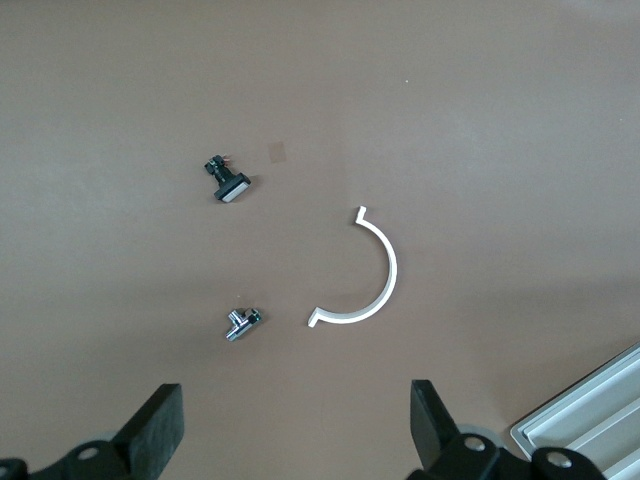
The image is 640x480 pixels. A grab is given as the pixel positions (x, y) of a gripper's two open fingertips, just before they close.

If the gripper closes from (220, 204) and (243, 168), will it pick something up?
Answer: Yes

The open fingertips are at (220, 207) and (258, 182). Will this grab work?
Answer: No

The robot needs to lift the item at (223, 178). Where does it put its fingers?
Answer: [[208, 205], [248, 160]]

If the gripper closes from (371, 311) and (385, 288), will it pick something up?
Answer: No

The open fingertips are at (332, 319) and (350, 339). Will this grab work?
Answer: No

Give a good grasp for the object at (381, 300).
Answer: [[376, 284], [396, 293]]

